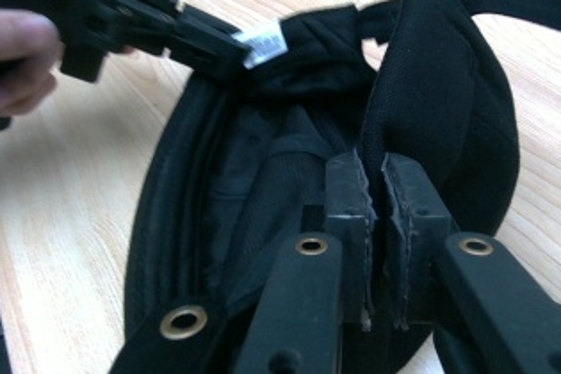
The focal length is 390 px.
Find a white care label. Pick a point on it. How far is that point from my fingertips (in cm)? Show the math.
Where the fingertips would meet: at (366, 182), depth: about 11.2 cm
White care label: at (264, 40), depth: about 21.7 cm
Ahead = object depth - fingertip depth = 21.7 - 11.2 = 10.5 cm
Right of the fingertips: about -4.9 cm
Down from the fingertips: about -7.4 cm
Total distance = sqrt(ahead^2 + right^2 + down^2) = sqrt(10.5^2 + (-4.9)^2 + (-7.4)^2) = 13.7 cm
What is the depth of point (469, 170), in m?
0.137
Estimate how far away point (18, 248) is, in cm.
20.5
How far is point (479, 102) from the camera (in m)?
0.137
